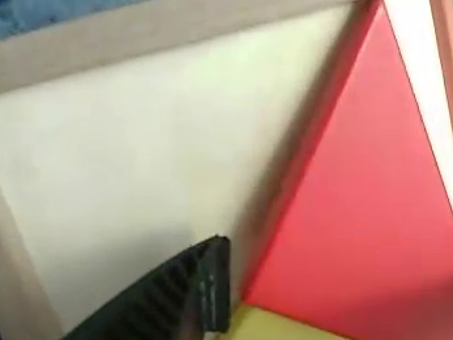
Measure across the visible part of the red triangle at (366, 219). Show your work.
Physical size ≈ 4.2 cm
Endpoints: (262, 256), (445, 193)
Size in the image = √((445 - 262)² + (256 - 193)²) = 194 px
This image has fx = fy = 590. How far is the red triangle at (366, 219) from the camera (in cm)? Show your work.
Distance = focal length × physical size / size in the image = 590 × 4.2 / 194 = 12.8 cm
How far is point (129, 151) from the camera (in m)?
0.13
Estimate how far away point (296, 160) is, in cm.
12.9
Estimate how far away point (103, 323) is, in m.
0.10
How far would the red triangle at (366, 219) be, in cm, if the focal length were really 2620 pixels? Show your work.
Distance = focal length × physical size / size in the image = 2620 × 4.2 / 194 = 56.7 cm
